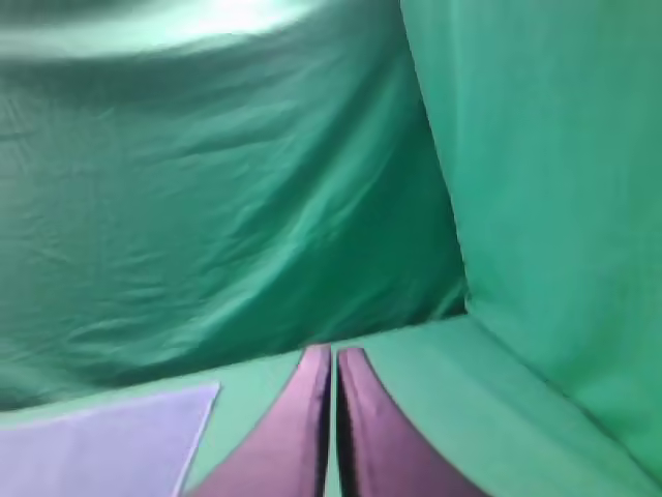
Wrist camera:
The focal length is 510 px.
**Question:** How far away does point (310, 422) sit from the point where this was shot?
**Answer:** About 8.5 cm

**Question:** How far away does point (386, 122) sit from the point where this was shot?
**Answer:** About 71.5 cm

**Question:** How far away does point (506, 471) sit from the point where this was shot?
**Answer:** About 42.3 cm

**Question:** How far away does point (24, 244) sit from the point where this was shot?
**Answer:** About 74.9 cm

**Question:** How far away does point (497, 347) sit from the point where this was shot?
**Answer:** About 62.7 cm

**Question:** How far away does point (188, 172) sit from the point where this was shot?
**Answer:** About 72.8 cm

